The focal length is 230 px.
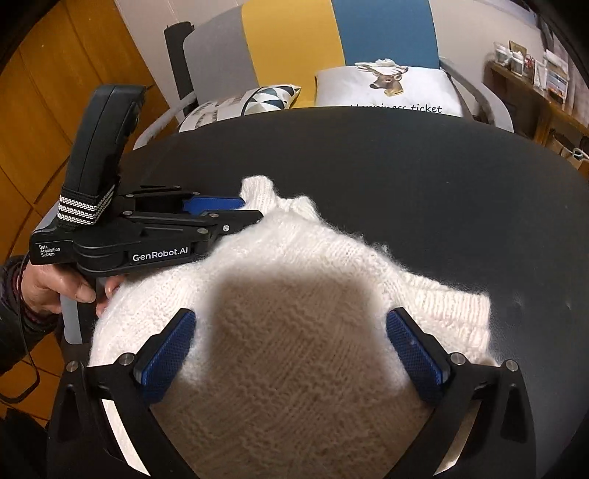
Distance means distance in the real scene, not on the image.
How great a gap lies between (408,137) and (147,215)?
0.911 ft

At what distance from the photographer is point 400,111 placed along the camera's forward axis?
0.27 m

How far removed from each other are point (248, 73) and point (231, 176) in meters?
0.84

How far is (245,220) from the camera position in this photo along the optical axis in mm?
170

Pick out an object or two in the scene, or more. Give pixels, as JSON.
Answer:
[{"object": "white sweater", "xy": [295, 332]}]

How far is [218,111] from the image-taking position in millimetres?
704

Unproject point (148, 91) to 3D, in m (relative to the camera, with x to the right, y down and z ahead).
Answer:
(-1.011, -1.083, 1.080)

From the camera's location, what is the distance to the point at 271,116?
0.35 meters

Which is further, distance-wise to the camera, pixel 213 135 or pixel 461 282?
pixel 213 135

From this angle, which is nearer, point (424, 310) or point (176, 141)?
point (424, 310)

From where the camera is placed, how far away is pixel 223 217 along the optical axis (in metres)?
0.15

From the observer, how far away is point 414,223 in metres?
0.16

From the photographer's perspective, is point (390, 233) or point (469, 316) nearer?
point (469, 316)

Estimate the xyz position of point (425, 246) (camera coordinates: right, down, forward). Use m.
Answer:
(0.099, 0.001, 0.147)

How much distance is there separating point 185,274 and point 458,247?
0.20 metres

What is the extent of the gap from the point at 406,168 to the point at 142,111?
1.68 meters

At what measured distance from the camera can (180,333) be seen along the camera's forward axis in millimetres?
87

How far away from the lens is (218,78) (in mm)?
810
